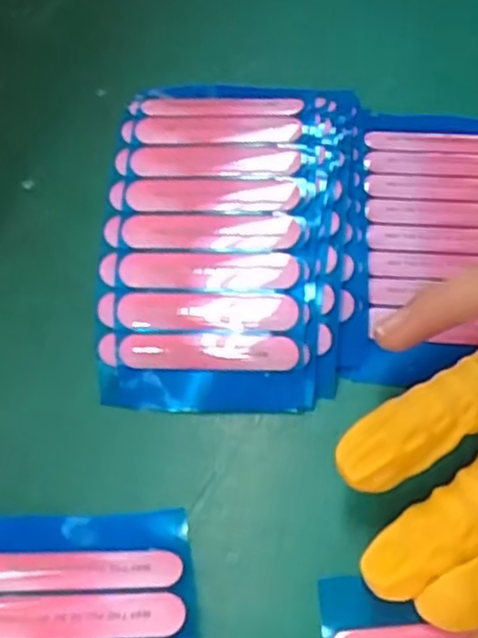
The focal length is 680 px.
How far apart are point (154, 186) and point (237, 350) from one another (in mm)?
55

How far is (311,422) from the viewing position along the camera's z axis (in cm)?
20.0

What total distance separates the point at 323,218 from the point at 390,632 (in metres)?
0.114

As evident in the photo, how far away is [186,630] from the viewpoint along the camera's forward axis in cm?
16.4

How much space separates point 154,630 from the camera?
161 millimetres

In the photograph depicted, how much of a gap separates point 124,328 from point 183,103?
7.5cm

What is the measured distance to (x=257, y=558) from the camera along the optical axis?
0.589 ft

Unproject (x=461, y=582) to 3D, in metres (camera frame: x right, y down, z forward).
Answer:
(0.053, 0.063, 0.160)

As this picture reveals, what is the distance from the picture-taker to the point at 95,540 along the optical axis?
17.6 cm

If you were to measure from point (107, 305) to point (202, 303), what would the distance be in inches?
1.10

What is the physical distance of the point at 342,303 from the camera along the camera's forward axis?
0.203 metres

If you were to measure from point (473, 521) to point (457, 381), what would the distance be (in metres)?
0.033

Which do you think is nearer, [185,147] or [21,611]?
[21,611]

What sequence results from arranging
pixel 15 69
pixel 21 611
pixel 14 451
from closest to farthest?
pixel 21 611 → pixel 14 451 → pixel 15 69

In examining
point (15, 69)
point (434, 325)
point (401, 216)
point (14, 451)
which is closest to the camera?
point (434, 325)

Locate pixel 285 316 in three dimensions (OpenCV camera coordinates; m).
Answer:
(0.013, -0.001, 0.191)

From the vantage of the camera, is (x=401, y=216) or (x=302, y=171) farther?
(x=401, y=216)

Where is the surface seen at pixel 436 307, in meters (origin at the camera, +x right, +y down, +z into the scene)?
(0.053, -0.003, 0.182)

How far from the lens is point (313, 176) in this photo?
20.3cm

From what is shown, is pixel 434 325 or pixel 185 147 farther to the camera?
pixel 185 147

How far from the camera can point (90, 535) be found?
17.8 cm

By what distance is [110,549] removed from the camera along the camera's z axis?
0.573 ft

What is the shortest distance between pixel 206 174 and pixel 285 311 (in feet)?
0.159
